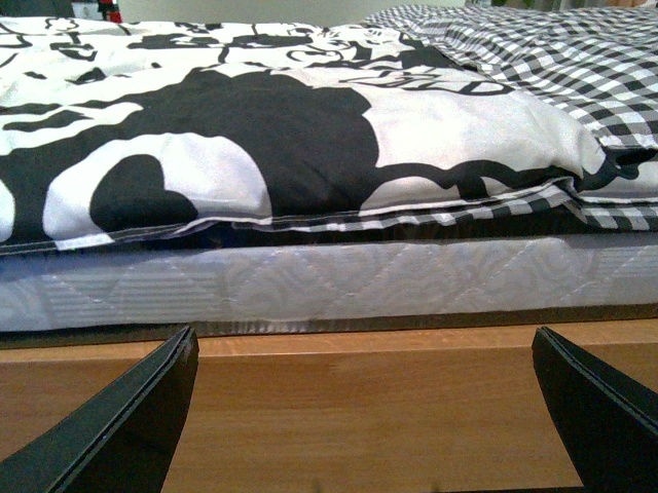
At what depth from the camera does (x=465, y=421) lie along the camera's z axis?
28.0 cm

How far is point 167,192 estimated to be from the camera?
0.668 feet

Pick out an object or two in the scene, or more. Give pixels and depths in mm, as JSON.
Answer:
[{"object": "black-and-white checked blanket", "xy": [555, 62], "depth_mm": 392}, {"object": "quilted white mattress", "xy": [309, 289], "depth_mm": 249}, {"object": "duvet", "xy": [258, 135], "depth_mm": 231}]

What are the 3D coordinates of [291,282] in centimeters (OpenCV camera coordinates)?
(-2.2, 1.9, 24.4)

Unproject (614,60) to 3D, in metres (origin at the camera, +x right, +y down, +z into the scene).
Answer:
(0.241, -0.161, 0.342)

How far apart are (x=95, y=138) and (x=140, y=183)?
0.061 m

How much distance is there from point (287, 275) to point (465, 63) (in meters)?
0.425

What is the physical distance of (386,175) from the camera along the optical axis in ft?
0.710

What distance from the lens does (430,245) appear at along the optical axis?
0.779 feet

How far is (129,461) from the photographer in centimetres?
7.2

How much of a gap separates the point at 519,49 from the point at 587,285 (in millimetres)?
331

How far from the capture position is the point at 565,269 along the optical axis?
255 millimetres

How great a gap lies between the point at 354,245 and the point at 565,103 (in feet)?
0.681

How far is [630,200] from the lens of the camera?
23.6cm

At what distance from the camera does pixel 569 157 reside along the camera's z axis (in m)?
0.230
